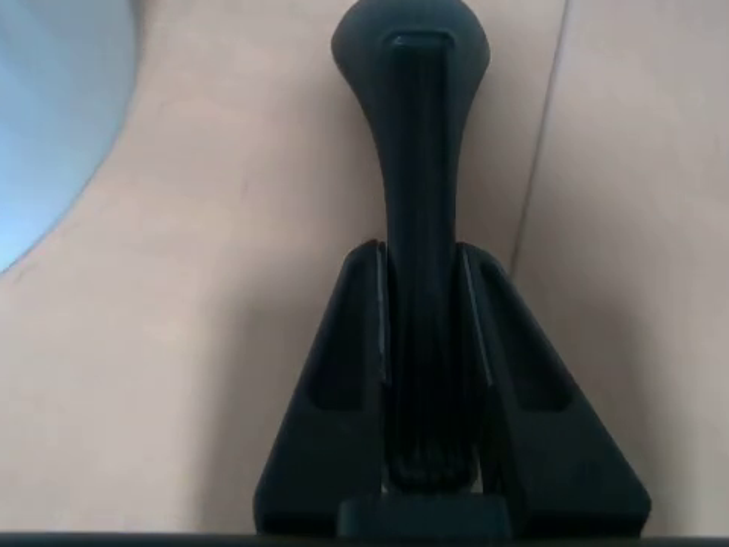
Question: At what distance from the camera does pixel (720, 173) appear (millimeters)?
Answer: That's 169 millimeters.

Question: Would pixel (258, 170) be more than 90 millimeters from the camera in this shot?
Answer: Yes.

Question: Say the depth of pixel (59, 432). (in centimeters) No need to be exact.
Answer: Depth: 15 centimeters.

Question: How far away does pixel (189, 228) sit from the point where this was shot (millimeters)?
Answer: Estimated at 167 millimeters.

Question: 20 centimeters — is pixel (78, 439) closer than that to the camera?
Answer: Yes.

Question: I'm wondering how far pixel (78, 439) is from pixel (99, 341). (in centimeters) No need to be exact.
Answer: 3 centimeters or so.

